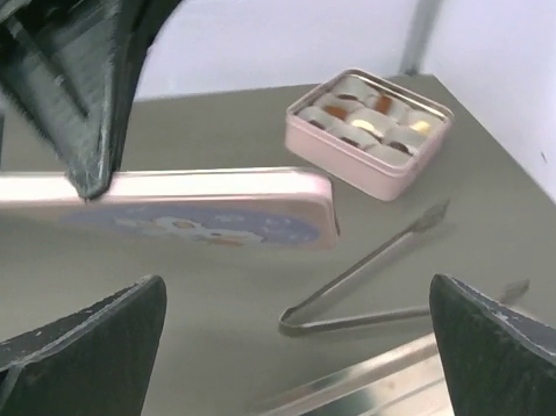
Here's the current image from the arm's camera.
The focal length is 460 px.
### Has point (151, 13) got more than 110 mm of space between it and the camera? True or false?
true

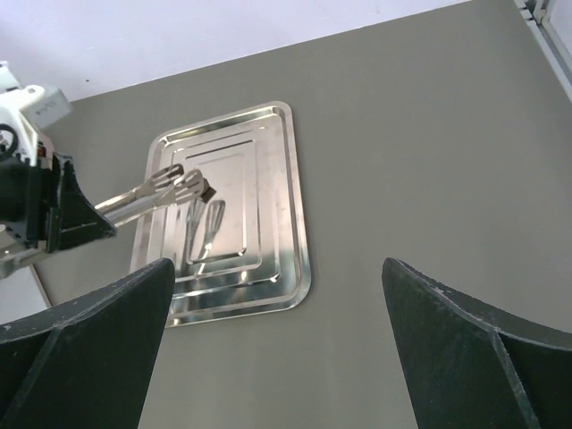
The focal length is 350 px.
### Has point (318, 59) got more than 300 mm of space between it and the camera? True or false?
true

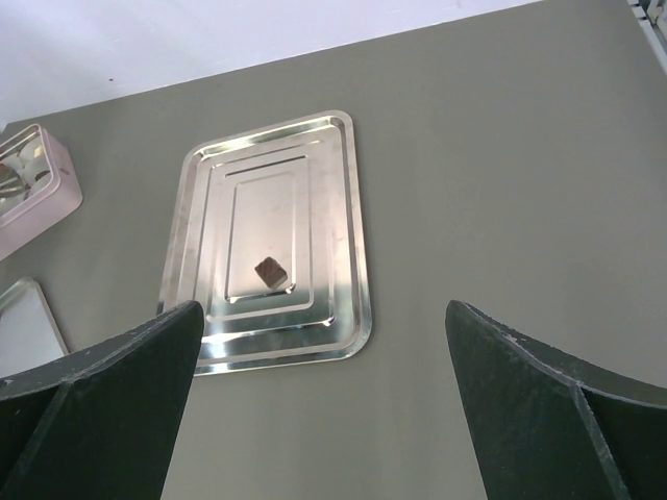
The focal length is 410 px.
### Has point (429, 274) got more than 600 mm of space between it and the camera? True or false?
false

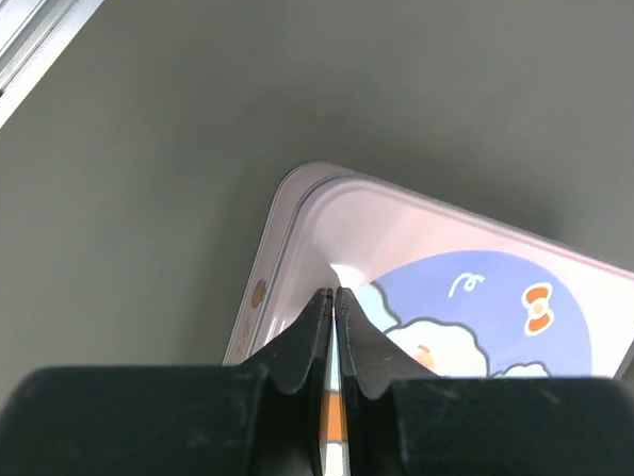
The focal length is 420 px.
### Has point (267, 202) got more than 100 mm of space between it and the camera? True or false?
true

